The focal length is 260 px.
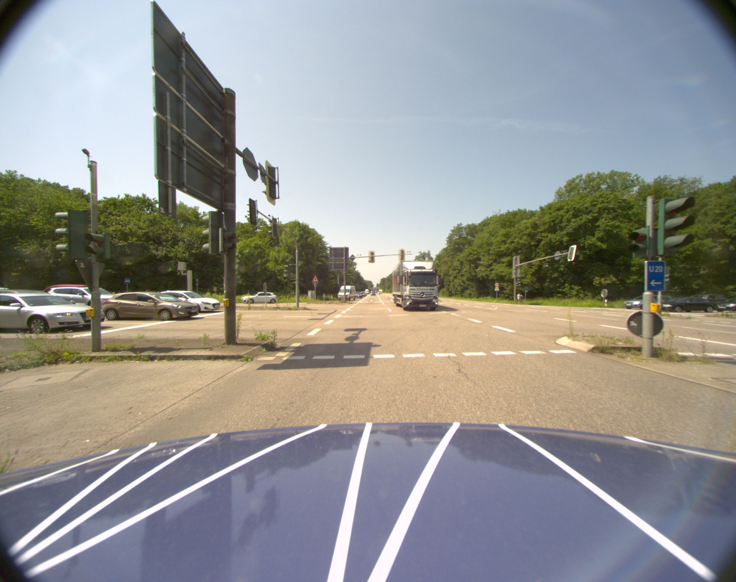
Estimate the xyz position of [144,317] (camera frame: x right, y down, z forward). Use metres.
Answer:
(-11.22, 1.15, 12.90)

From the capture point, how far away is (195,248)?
120ft

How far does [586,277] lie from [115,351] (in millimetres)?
51112

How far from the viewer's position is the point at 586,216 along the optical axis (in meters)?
35.7

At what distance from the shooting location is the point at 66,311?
9946mm

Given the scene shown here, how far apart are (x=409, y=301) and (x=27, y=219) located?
45717 millimetres

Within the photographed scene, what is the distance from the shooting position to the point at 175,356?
20.6 feet

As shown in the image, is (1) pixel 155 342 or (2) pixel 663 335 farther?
(2) pixel 663 335

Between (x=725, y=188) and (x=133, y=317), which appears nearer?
(x=133, y=317)

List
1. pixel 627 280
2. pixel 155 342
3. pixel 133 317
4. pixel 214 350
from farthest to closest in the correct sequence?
pixel 627 280, pixel 133 317, pixel 155 342, pixel 214 350

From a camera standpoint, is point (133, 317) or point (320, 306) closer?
point (133, 317)

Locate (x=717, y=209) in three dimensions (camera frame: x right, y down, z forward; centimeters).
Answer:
(4653, -1133, 3457)

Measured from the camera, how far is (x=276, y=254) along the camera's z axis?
151 ft

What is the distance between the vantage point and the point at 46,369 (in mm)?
5505

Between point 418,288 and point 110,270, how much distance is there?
38.0 m

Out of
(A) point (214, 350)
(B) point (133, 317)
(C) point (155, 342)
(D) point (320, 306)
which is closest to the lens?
(A) point (214, 350)

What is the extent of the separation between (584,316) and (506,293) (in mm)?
30934

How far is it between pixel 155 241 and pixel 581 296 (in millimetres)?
61414

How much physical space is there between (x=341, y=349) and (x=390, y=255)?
81.9 feet

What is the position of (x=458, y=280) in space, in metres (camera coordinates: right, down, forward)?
(22.98, -3.48, 67.02)

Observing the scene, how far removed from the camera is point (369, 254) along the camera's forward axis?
31815 mm

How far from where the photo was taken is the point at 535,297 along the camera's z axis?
44.9 metres

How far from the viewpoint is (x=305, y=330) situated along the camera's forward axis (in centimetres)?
1098
